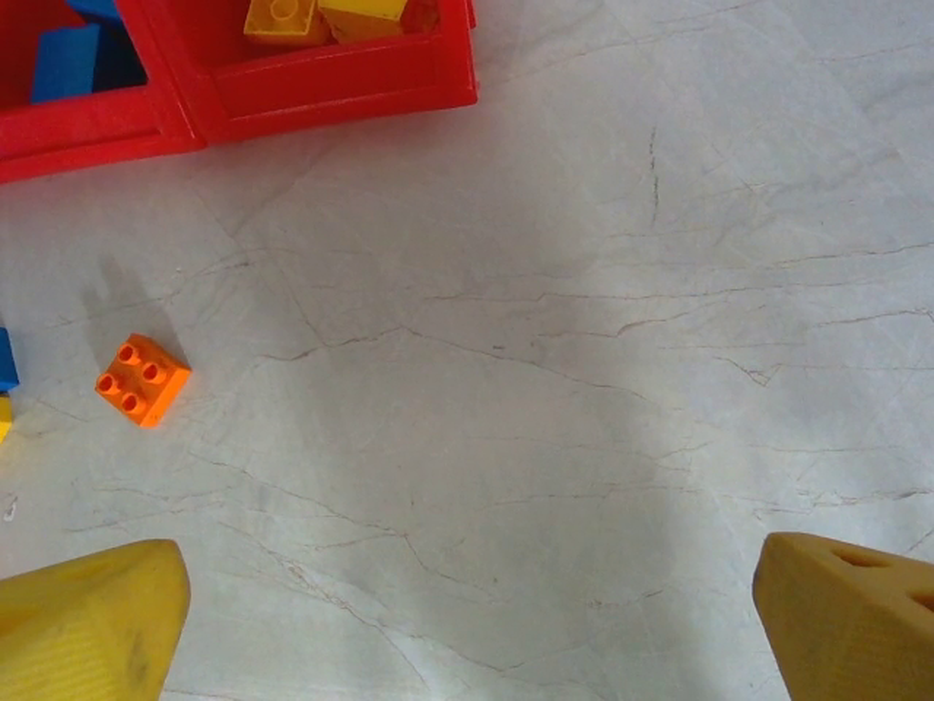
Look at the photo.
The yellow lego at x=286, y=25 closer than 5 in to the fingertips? No.
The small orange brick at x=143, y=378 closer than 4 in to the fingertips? No.
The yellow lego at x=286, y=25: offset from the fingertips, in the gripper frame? Left 3.2 in; up 3.6 in; forward 9.0 in.
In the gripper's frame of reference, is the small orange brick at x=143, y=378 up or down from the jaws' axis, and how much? Down 1.9 in.
